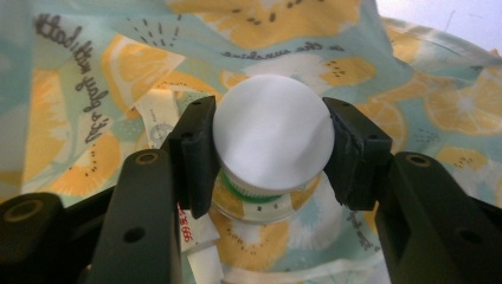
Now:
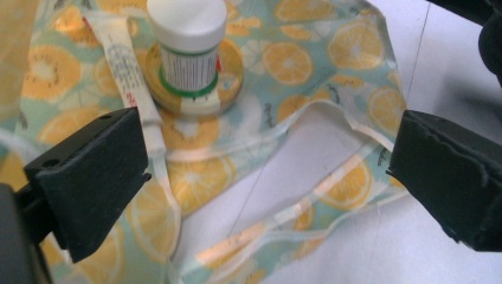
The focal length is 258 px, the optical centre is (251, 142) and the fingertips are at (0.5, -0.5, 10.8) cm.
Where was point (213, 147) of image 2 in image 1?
[285, 272]
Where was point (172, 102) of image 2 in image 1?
[233, 205]
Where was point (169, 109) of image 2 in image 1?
[229, 215]
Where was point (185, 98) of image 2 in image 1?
[249, 204]
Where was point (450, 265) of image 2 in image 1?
out of view
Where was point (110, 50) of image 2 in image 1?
[153, 131]
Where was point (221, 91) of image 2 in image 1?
[295, 193]
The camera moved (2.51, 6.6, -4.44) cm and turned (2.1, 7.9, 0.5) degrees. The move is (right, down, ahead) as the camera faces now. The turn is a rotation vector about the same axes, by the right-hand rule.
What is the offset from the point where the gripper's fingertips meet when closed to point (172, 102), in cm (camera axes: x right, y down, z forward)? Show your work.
In image 1: (233, 205)
Lens distortion: small
Without the rotation = (233, 205) rotated by (-2.1, -7.9, -0.5) degrees = (197, 217)
Parallax in y = 217 - 102 = 115 px
Pixels from centre = 217 - 142 = 75 px
Depth = (focal length * move down - pixels from centre * move ahead) / parallax = (258 * 6.6 - 75 * (-4.44)) / 115 = (1702.8 - (-333)) / 115 = 2035.8 / 115 = 17.7 cm
Right of the camera = (x - centre x) * depth / focal length = (172 - 251) * 17.7 / 258 = -5.4 cm
Down from the camera = (y - centre y) * depth / focal length = (102 - 142) * 17.7 / 258 = -2.7 cm
From the fingertips = (right, down, depth) - fingertips = (-5.4, -2.7, 17.7) - (0.5, -0.5, 10.8) = (-5.9, -2.2, 6.9) cm
Would closing now pinch that exact spot? no
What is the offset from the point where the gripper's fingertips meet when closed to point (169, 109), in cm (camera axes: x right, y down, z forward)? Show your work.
In image 1: (229, 215)
Lens distortion: small
Without the rotation = (229, 215) rotated by (-2.1, -7.9, -0.5) degrees = (193, 227)
Parallax in y = 227 - 109 = 118 px
Pixels from centre = 227 - 142 = 85 px
Depth = (focal length * move down - pixels from centre * move ahead) / parallax = (258 * 6.6 - 85 * (-4.44)) / 118 = (1702.8 - (-377.4)) / 118 = 2080.2 / 118 = 17.6 cm
Right of the camera = (x - centre x) * depth / focal length = (169 - 251) * 17.6 / 258 = -5.6 cm
Down from the camera = (y - centre y) * depth / focal length = (109 - 142) * 17.6 / 258 = -2.3 cm
From the fingertips = (right, down, depth) - fingertips = (-5.6, -2.3, 17.6) - (0.5, -0.5, 10.8) = (-6.1, -1.8, 6.8) cm
Would closing now pinch that exact spot? no
